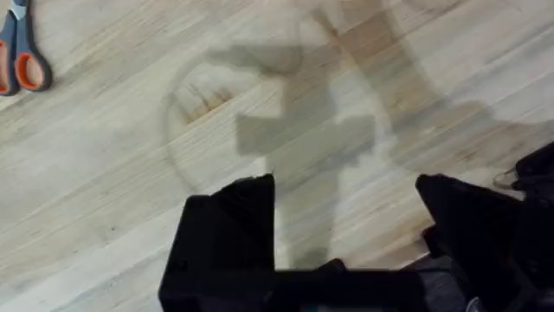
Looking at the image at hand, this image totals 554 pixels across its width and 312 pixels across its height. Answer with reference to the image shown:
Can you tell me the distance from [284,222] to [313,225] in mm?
45

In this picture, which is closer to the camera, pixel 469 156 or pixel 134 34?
pixel 134 34

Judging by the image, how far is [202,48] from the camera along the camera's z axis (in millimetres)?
419

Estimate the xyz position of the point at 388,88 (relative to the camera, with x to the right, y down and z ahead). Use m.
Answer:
(0.159, -0.099, 0.442)

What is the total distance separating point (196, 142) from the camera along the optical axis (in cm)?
44.4

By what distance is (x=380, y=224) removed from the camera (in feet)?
1.59

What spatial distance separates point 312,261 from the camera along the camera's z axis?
1.614 feet

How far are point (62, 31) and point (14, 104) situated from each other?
119mm

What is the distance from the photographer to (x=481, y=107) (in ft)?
1.49

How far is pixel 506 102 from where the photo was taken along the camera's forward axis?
45.5 centimetres

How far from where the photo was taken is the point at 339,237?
48.5 cm

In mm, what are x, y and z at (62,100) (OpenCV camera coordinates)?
(-285, -78, 424)

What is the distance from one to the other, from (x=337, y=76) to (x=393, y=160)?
149mm

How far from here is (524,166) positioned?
1.530ft

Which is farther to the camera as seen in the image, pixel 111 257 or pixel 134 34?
pixel 111 257

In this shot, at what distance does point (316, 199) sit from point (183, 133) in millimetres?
215

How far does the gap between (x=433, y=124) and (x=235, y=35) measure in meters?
0.31

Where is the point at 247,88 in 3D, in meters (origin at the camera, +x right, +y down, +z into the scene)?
(-0.038, -0.097, 0.432)

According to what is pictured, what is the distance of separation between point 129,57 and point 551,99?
59.7 cm

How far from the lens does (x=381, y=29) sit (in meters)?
0.42
